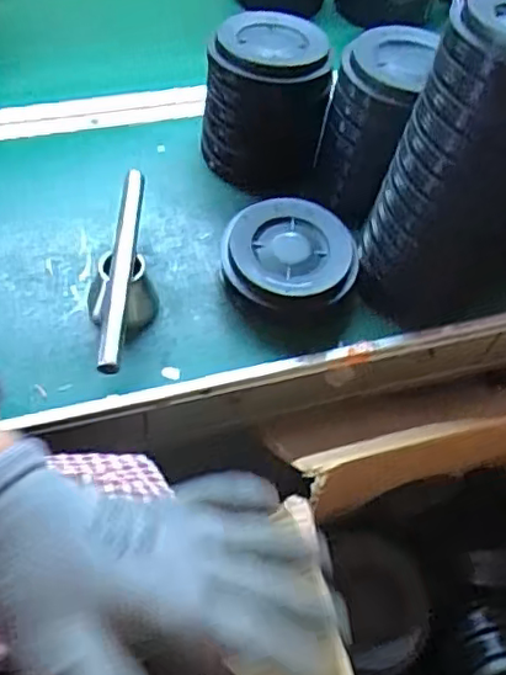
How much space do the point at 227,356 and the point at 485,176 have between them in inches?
10.01

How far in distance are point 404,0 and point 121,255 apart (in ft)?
2.057

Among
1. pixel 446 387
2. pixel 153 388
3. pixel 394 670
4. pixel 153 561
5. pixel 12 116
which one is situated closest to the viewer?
pixel 153 561

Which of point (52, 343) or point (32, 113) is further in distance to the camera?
point (32, 113)

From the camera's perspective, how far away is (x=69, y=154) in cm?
70.6

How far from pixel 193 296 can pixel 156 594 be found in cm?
37.1

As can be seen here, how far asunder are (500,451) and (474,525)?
80 millimetres

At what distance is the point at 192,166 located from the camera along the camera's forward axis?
0.722 meters

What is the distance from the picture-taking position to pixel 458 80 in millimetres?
512

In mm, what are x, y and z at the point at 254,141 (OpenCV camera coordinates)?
(1, -201, 692)

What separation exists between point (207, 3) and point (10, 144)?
2.608 feet

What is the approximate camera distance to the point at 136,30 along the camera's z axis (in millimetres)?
1328

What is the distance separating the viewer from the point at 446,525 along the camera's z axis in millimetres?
678

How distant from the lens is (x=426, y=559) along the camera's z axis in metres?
0.666

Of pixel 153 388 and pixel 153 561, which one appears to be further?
pixel 153 388

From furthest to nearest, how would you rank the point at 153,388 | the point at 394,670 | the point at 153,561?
the point at 394,670
the point at 153,388
the point at 153,561

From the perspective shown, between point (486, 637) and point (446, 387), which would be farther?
point (446, 387)

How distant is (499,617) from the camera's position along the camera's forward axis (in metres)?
0.632

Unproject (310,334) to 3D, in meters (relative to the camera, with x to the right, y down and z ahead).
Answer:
(0.053, -0.003, 0.633)

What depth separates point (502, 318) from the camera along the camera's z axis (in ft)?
2.154

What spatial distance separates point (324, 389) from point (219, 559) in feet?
1.412

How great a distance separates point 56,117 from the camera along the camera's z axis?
0.723 metres

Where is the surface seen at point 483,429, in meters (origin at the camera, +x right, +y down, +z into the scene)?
(0.206, 0.081, 0.628)
